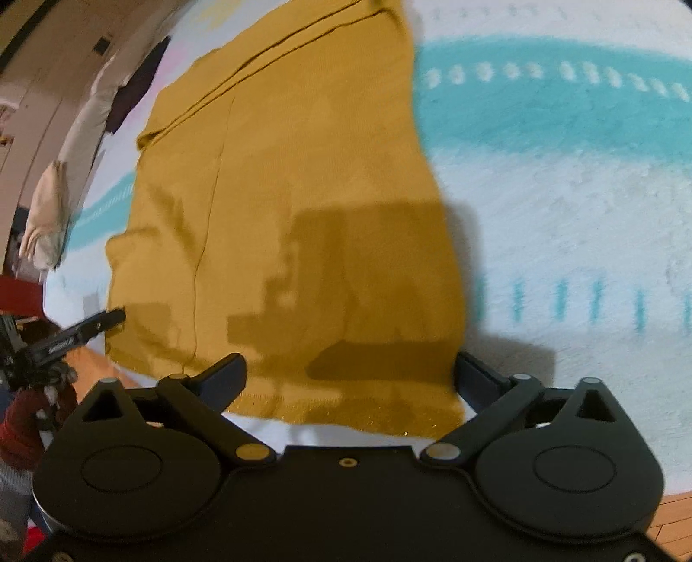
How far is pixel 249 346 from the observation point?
7.65 inches

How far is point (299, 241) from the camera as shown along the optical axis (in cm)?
19.0

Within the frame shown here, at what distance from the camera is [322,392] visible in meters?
0.17

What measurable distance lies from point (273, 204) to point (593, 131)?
0.662 feet

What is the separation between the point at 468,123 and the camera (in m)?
0.15

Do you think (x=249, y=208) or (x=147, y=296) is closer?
(x=249, y=208)

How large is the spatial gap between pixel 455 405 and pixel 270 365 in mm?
108

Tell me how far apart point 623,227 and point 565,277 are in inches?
1.61

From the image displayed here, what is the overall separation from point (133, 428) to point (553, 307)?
15.4 cm

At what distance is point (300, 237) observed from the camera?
0.624 ft

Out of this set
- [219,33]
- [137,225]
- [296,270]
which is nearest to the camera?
[296,270]

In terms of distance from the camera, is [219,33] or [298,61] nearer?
[298,61]

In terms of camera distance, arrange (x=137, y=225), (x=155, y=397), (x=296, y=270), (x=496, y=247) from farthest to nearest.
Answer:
(x=137, y=225) → (x=296, y=270) → (x=496, y=247) → (x=155, y=397)

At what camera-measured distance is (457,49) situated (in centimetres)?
16.7

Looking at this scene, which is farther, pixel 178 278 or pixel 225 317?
pixel 178 278

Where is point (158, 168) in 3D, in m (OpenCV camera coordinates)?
(-0.241, -0.147, 0.332)

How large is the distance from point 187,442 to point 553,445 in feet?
0.25

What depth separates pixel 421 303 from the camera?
0.493 ft

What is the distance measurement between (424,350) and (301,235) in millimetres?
99

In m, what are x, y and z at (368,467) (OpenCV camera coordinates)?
(0.003, 0.034, 0.054)

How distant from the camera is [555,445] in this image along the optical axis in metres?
0.05

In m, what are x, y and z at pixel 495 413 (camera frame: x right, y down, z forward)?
(0.036, 0.031, 0.070)

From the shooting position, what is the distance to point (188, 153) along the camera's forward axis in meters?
0.30
